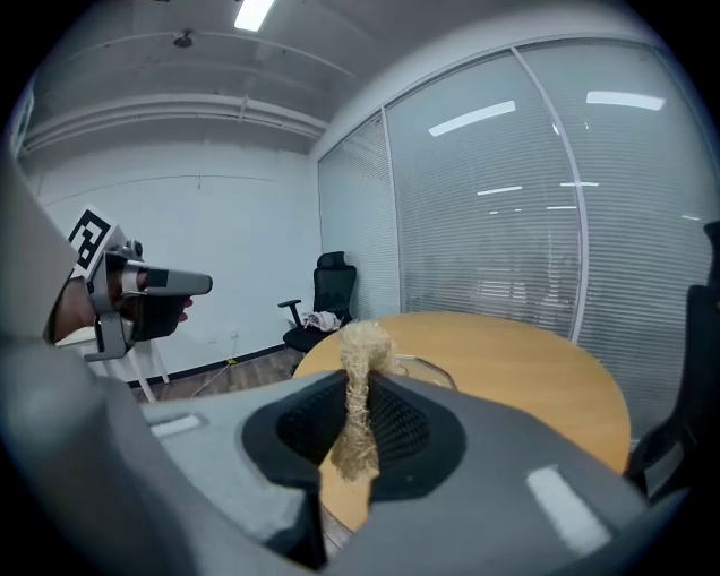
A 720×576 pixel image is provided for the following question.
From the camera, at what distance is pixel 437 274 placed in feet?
3.44

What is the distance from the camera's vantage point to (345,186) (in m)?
1.56

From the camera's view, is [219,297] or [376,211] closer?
[376,211]

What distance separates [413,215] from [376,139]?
0.80 metres

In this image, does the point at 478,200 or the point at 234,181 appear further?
the point at 234,181

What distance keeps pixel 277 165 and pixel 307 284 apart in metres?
1.59

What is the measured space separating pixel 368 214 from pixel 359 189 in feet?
0.91

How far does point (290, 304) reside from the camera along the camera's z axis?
5.054 ft

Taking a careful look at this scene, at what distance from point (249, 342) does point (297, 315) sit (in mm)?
790

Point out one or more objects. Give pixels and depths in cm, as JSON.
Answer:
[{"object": "lid", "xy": [437, 368], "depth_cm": 43.3}]

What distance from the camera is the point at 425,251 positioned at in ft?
3.59

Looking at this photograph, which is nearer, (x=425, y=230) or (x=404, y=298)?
(x=425, y=230)

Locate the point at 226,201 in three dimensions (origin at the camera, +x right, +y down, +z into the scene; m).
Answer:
(-1.450, -0.935, 1.470)

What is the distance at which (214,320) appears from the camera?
4.943ft

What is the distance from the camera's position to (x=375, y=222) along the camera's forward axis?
137.4 centimetres

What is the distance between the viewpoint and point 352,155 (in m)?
1.42

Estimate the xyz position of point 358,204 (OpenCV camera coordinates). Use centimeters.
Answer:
(-1.6, -77.2, 148.2)

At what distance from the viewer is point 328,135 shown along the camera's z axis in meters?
1.62
